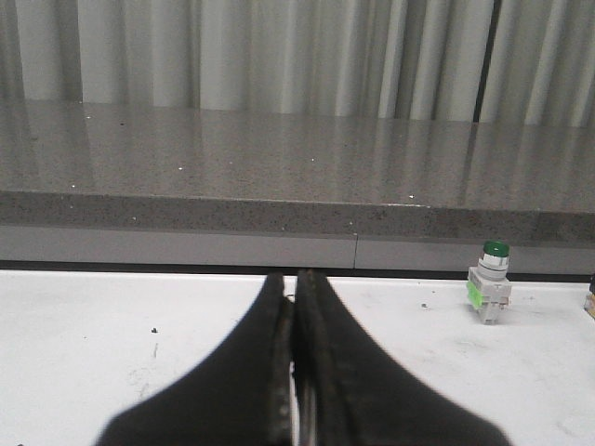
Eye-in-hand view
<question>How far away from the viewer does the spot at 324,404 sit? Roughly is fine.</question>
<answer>7 centimetres</answer>
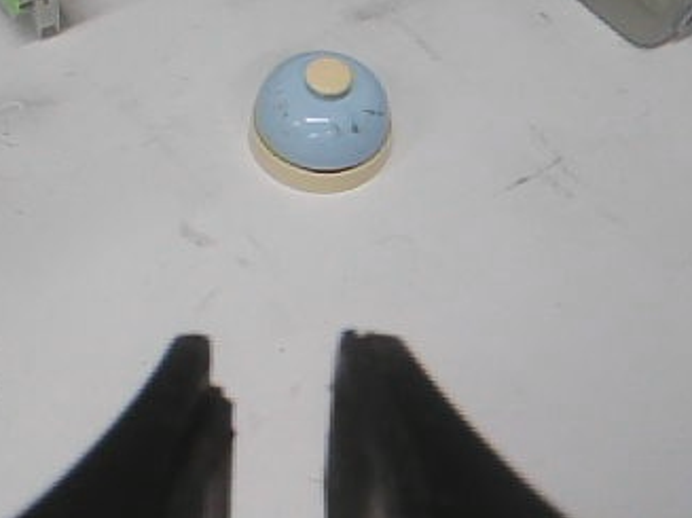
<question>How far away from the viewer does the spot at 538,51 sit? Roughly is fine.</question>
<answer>50 centimetres</answer>
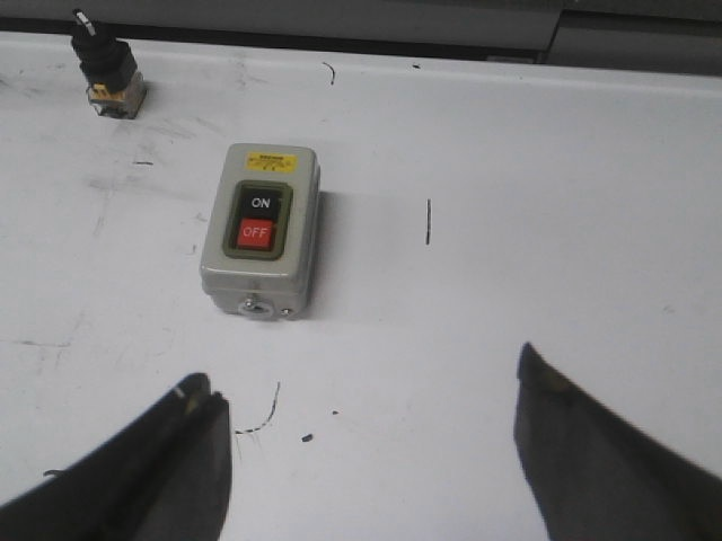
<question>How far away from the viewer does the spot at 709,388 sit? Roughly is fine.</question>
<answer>32 centimetres</answer>
